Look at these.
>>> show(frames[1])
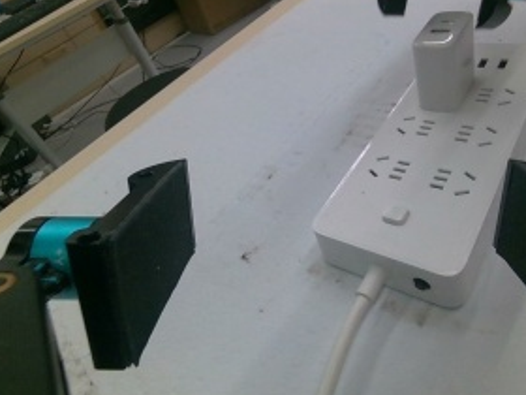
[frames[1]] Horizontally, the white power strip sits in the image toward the right.
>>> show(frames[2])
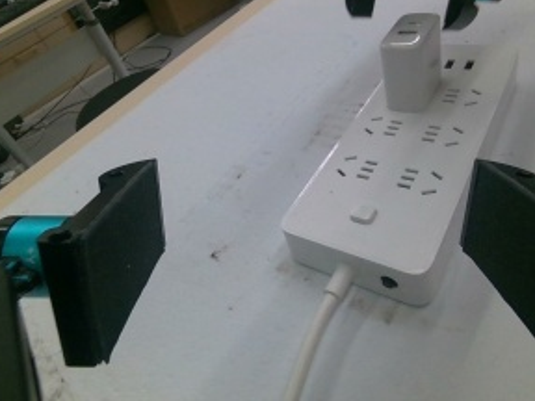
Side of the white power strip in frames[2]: right.
